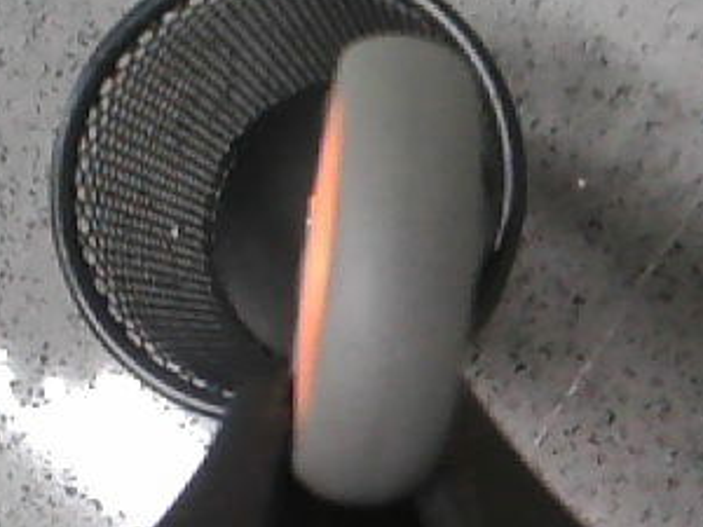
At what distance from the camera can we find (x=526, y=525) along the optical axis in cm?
8.6

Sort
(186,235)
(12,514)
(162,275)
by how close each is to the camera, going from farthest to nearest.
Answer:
(12,514), (186,235), (162,275)

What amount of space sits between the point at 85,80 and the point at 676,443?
0.555 ft

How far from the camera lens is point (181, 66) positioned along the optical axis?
0.242m

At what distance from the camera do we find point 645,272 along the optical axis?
0.967ft

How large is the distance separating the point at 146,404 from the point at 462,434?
0.221 metres

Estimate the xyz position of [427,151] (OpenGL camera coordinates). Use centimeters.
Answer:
(0.6, 0.8, -8.4)

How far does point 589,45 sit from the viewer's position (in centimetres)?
30.2

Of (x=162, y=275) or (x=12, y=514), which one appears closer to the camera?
(x=162, y=275)

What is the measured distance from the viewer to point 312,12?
243 mm

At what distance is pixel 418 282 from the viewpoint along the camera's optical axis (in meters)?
0.082

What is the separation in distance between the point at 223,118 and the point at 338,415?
0.208 m

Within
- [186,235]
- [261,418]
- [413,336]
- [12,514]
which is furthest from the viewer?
[12,514]

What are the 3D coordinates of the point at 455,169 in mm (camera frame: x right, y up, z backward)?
(8, 7, -85)

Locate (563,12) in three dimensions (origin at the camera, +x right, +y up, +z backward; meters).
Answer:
(0.057, 0.067, -0.303)

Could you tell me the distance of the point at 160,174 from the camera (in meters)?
0.263

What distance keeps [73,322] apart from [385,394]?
244mm

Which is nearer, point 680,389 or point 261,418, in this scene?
point 261,418

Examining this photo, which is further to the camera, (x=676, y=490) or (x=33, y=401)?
(x=33, y=401)

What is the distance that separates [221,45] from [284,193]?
0.220 ft

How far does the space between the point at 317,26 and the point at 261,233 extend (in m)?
0.072

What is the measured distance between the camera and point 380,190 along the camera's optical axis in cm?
8.2

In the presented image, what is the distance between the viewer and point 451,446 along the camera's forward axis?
97 millimetres
